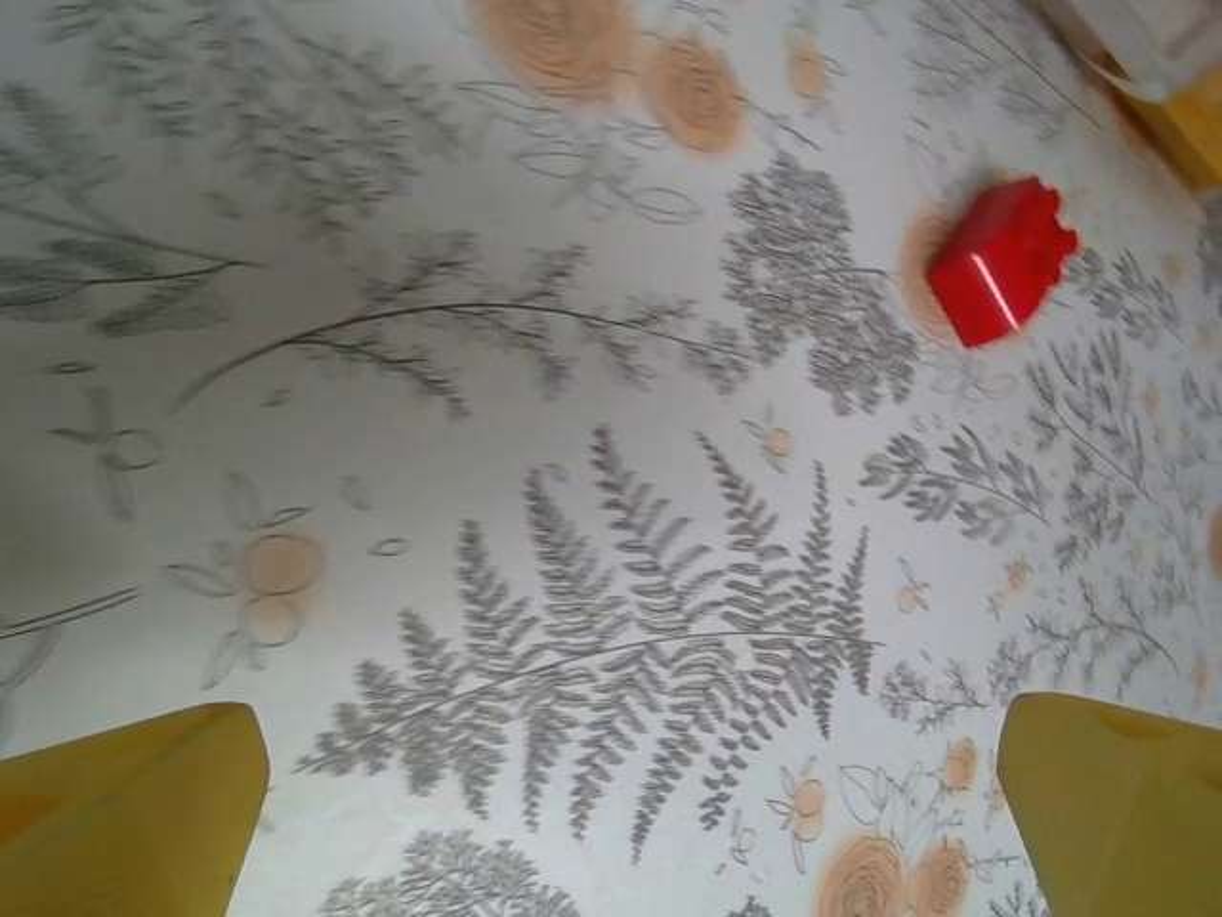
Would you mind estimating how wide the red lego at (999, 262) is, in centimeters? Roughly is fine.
The red lego at (999, 262): about 3 cm.
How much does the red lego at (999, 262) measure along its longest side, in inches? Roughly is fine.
I'd guess 2 in.
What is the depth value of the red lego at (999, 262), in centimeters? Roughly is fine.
The depth is 23 cm.
